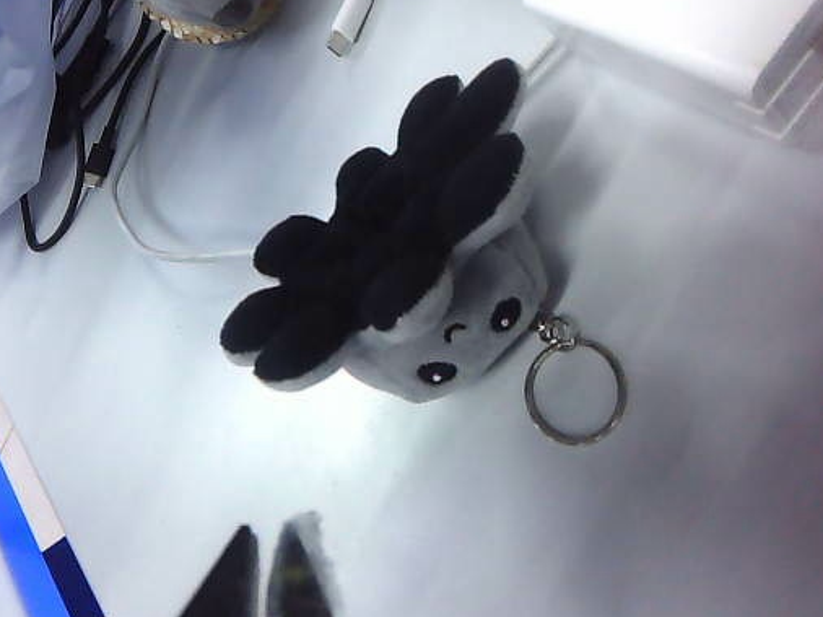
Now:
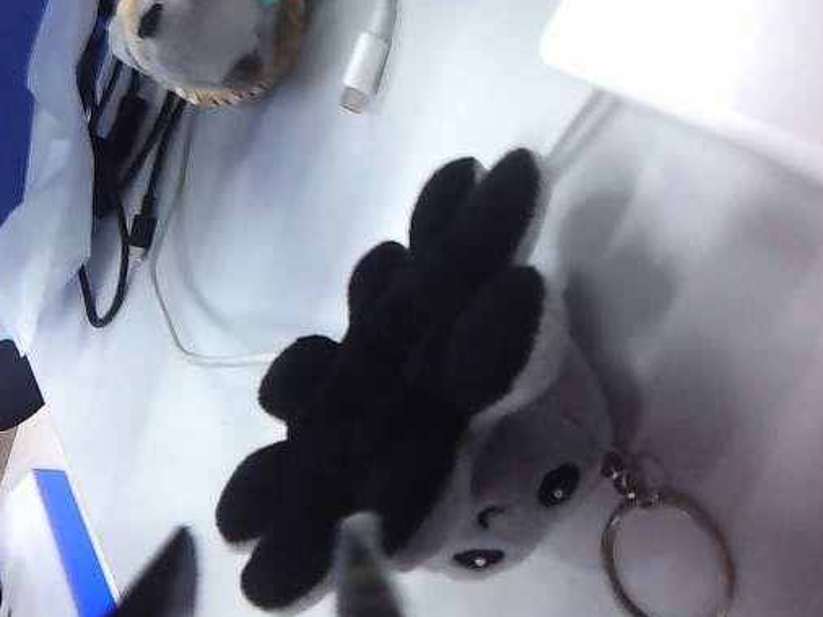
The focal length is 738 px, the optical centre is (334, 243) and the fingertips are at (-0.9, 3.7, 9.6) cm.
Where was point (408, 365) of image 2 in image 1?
[401, 219]
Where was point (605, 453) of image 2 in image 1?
[538, 307]
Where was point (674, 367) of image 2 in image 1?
[595, 246]
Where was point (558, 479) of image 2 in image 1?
[506, 310]
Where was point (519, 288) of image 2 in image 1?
[505, 144]
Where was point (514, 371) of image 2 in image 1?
[498, 199]
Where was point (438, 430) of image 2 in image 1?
[429, 252]
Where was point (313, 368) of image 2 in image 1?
[305, 236]
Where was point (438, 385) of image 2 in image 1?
[429, 221]
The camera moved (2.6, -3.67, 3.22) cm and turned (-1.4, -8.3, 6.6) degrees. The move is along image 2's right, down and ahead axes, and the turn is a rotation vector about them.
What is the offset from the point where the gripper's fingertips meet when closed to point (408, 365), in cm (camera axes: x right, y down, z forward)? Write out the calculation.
In image 1: (401, 219)
Lens distortion: small
With the camera's turn undone = (401, 219) rotated by (1.4, 8.3, -6.6) degrees = (507, 186)
Disparity in y = 186 - 365 = -179 px
Pixels from centre = 186 - 243 = -57 px
Depth = (focal length × move down - pixels from centre × move ahead) / disparity = (738 × (-3.67) - (-57) × 3.22) / (-179) = (-2708.46 - (-183.54)) / (-179) = -2524.92 / (-179) = 14.1 cm
Right of the camera = (x - centre x) × depth / focal length = (408 - 334) × 14.1 / 738 = 1.4 cm
Down from the camera = (y - centre y) × depth / focal length = (365 - 243) × 14.1 / 738 = 2.3 cm
Offset = (right, down, depth) - fingertips = (1.4, 2.3, 14.1) - (-0.9, 3.7, 9.6) = (2.3, -1.4, 4.5) cm
Would closing now pinch that exact spot? no
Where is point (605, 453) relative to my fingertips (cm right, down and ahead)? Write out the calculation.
In image 1: (538, 307)
Lens distortion: small
With the camera's turn undone = (538, 307) rotated by (1.4, 8.3, -6.6) degrees = (664, 260)
Disparity in y = 260 - 453 = -193 px
Pixels from centre = 260 - 243 = 17 px
Depth = (focal length × move down - pixels from centre × move ahead) / disparity = (738 × (-3.67) - 17 × 3.22) / (-193) = (-2708.46 - 54.74) / (-193) = -2763.2 / (-193) = 14.3 cm
Right of the camera = (x - centre x) × depth / focal length = (605 - 334) × 14.3 / 738 = 5.3 cm
Down from the camera = (y - centre y) × depth / focal length = (453 - 243) × 14.3 / 738 = 4.1 cm
Offset = (right, down, depth) - fingertips = (5.3, 4.1, 14.3) - (-0.9, 3.7, 9.6) = (6.2, 0.4, 4.7) cm
Would closing now pinch that exact spot? no
